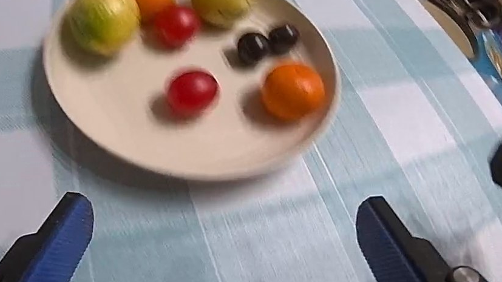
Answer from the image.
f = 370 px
- Is the tomato at (x=192, y=91) too wide for a parallel gripper with a 0.02 m stroke? Reply YES or NO.
= YES
- Toward which side of the frame must the cream plate at (x=111, y=97) be moved to get to the tomato at (x=192, y=91)? Say left or right.
= right
